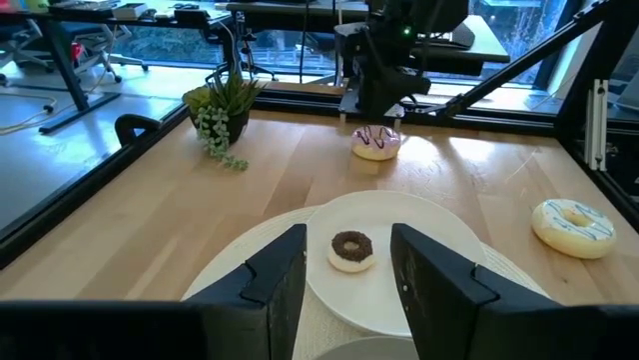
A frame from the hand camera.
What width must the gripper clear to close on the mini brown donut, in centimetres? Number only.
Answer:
4.6
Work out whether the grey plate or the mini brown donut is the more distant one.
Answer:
mini brown donut
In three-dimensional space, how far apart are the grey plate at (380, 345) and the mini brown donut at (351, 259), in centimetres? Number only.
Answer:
9.0
